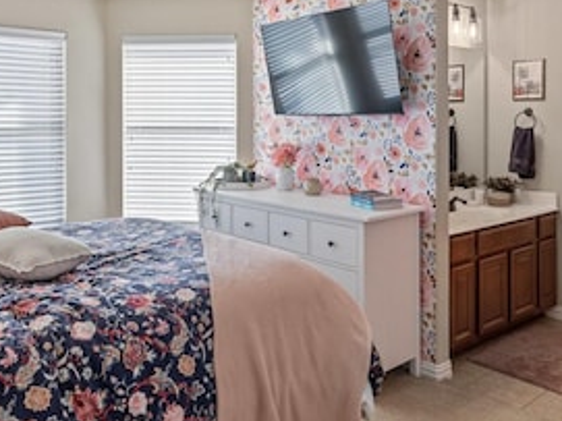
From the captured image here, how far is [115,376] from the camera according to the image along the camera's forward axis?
72.3 inches

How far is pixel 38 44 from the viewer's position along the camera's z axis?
174 inches

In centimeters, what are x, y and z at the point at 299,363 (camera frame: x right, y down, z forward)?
(6, 53, 223)

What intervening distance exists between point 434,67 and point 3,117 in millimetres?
3090

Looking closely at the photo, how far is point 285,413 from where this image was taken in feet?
7.22

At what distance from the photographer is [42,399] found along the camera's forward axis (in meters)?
1.68

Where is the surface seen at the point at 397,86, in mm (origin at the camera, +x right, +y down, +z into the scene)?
(659, -719, 3381)

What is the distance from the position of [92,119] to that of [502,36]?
333 centimetres

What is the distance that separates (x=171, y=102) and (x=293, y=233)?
1783 mm

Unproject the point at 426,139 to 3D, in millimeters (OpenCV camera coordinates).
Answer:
(826, -416, 3435)

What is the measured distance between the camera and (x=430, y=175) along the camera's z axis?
11.3 feet

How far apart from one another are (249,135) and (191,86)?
2.03ft

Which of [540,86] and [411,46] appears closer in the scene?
[411,46]

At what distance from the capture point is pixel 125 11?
465 cm

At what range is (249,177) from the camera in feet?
14.2

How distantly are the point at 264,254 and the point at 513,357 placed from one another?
211 cm

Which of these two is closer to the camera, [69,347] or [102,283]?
[69,347]

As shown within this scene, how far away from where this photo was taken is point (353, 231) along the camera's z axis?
10.7 feet

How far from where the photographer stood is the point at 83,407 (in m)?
1.77

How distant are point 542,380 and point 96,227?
2.56m

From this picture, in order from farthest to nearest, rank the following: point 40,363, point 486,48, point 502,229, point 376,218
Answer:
point 486,48, point 502,229, point 376,218, point 40,363

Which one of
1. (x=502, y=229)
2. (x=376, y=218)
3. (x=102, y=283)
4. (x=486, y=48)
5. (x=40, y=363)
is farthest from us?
(x=486, y=48)

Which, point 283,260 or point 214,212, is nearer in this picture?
point 283,260
